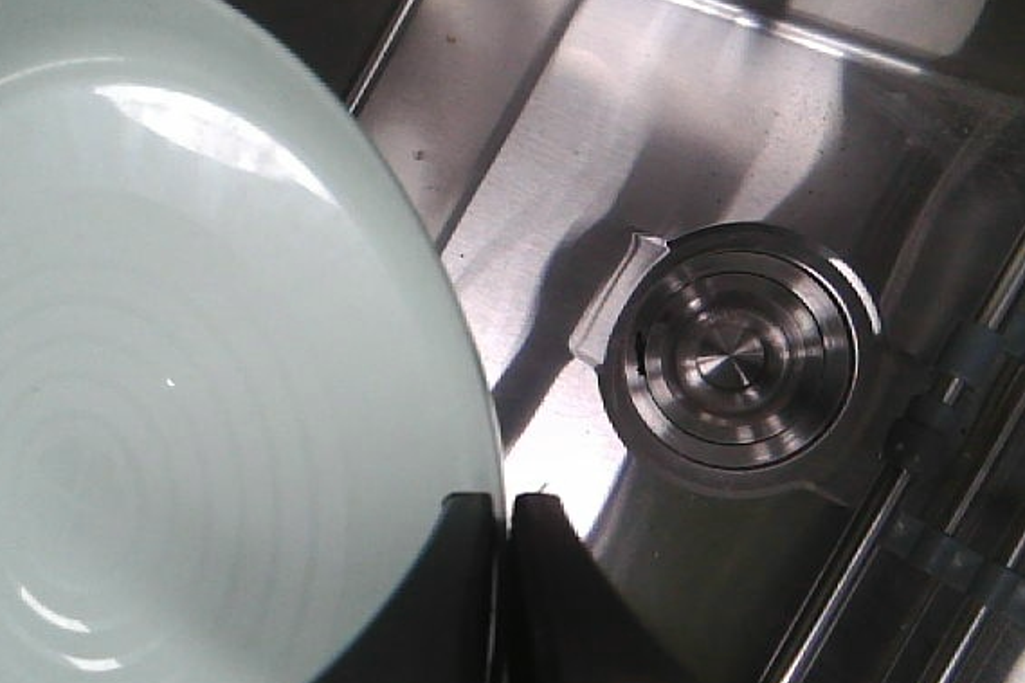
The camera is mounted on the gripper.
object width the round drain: 11.3 centimeters
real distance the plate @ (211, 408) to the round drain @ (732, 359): 31.4 centimeters
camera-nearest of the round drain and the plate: the plate
